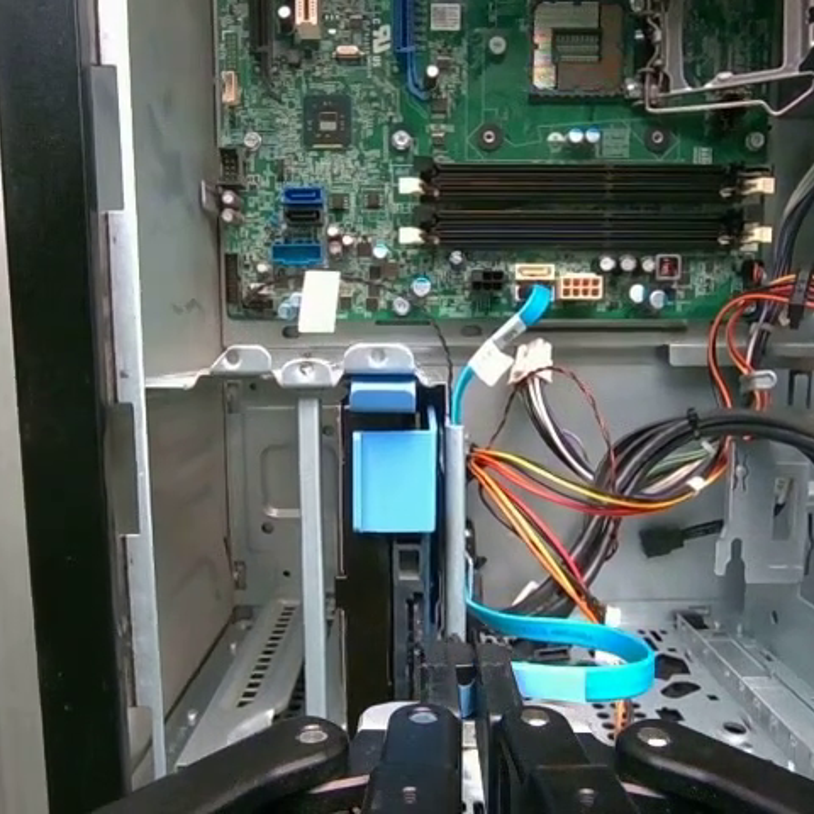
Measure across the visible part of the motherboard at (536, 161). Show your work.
Real span ≈ 24.0 cm
Edge pixels: (221, 161), (765, 161)
Apparent span = 765 - 221 = 544 px
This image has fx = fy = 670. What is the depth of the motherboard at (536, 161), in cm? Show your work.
Depth = focal length · real span / apparent span = 670 · 24.0 / 544 = 29.6 cm
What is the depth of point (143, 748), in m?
0.17
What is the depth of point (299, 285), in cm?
30.0
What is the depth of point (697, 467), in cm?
28.6
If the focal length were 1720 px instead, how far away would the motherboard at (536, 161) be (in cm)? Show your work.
Depth = focal length · real span / apparent span = 1720 · 24.0 / 544 = 75.9 cm
